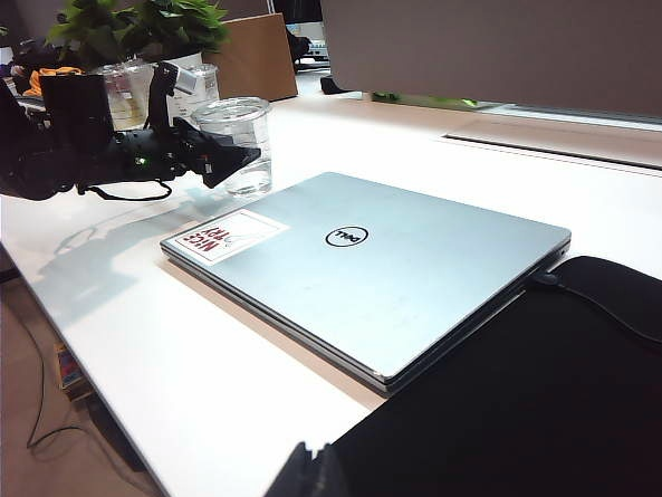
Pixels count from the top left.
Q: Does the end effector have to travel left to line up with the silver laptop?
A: No
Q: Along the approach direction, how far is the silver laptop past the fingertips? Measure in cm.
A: 28.0 cm
